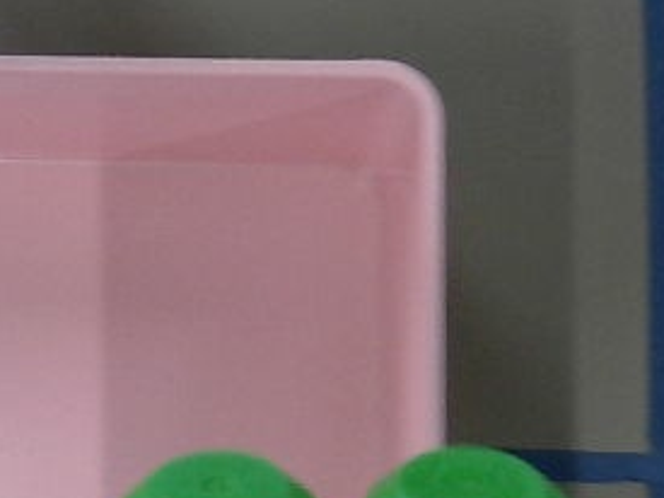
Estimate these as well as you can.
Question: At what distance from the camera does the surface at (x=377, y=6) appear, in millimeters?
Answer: Its depth is about 372 millimeters.

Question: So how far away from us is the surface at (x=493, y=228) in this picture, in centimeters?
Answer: The camera is 36.7 centimeters from the surface at (x=493, y=228).

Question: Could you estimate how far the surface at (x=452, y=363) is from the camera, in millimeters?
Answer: 364 millimeters.

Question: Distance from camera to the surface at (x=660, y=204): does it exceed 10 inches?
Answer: yes

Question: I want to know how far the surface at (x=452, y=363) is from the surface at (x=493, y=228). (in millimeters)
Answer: roughly 46 millimeters

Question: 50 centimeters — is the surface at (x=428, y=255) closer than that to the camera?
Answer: yes

